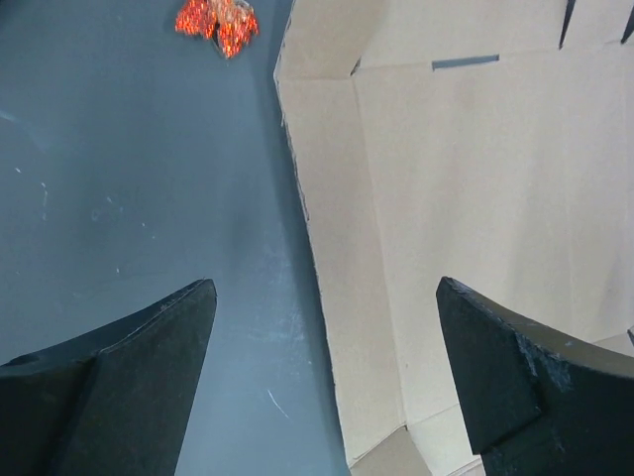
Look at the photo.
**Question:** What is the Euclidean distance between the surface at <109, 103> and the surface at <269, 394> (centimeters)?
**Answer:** My estimate is 19.6 centimeters.

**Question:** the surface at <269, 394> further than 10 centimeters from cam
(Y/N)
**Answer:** Y

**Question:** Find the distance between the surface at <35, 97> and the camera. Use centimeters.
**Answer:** It's roughly 18.9 centimeters from the lens.

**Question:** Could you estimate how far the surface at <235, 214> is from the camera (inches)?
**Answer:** 9.1 inches or so.

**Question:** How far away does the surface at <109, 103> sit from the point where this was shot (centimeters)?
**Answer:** 20.0 centimeters or so.

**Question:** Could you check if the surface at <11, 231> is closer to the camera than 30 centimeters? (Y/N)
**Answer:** Y

